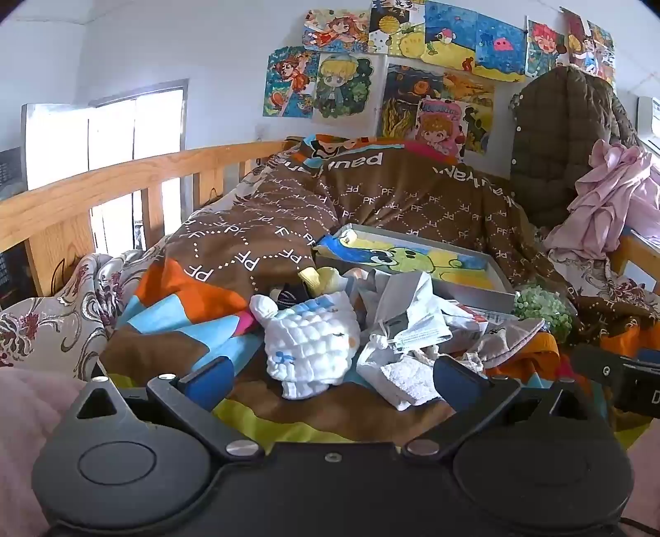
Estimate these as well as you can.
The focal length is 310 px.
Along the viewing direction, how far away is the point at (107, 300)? 285 mm
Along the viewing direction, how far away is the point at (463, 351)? 359 mm
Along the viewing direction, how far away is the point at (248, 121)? 1359 mm
